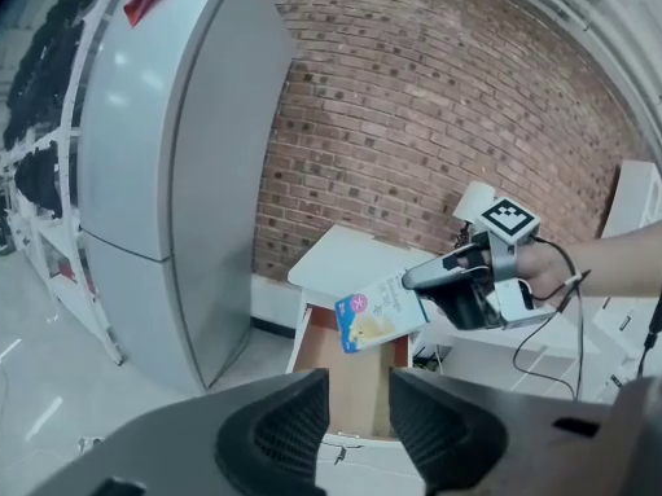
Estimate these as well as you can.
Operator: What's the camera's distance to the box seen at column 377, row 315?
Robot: 26.6 cm.
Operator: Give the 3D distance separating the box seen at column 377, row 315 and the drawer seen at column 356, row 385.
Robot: 33.9 cm.
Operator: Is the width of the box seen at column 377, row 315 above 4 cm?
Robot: Yes.
